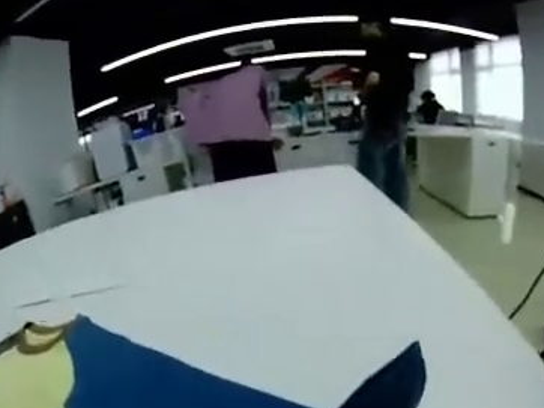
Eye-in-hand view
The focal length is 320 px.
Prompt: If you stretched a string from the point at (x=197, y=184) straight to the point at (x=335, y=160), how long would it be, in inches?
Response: 40.1in

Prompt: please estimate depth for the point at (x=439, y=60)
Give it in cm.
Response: 510.6cm

